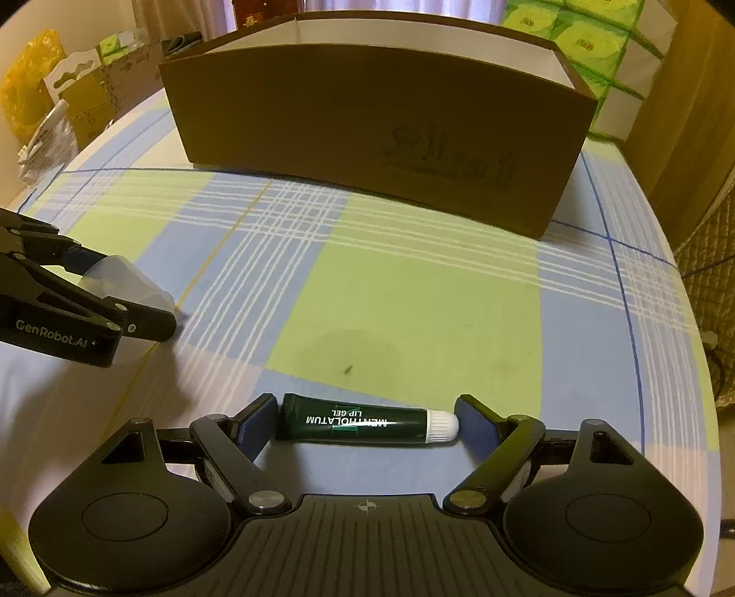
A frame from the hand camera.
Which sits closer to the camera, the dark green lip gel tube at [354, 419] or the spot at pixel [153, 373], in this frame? The dark green lip gel tube at [354, 419].
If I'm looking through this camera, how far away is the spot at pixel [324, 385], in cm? 17.3 centimeters.
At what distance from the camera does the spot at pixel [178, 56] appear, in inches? 8.5 inches.
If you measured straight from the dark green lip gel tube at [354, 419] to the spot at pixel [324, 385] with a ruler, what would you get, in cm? 3.8 centimeters.
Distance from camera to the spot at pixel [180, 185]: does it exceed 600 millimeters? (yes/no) No.
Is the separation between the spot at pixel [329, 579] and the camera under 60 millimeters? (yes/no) Yes.
